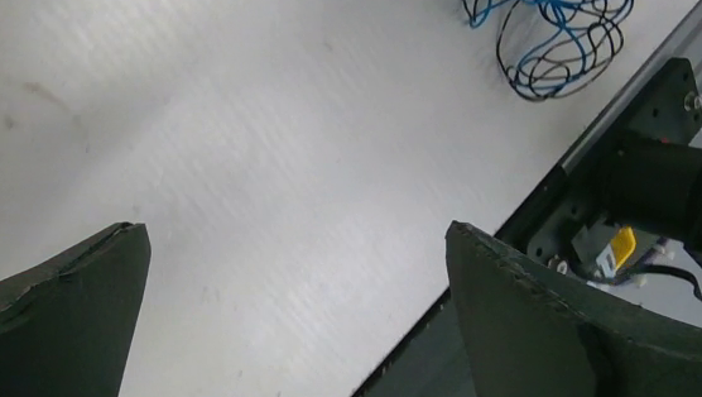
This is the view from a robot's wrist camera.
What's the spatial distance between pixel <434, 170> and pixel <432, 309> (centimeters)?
9.3 cm
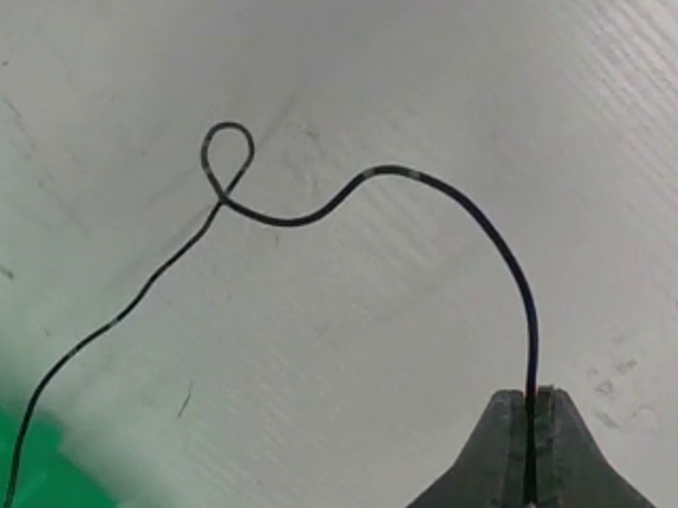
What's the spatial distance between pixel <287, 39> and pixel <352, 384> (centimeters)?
10.6 cm
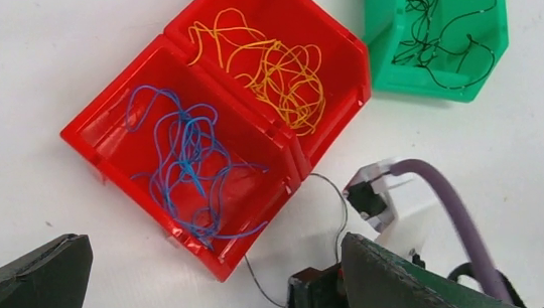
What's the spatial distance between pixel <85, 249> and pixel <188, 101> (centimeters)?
27.4 cm
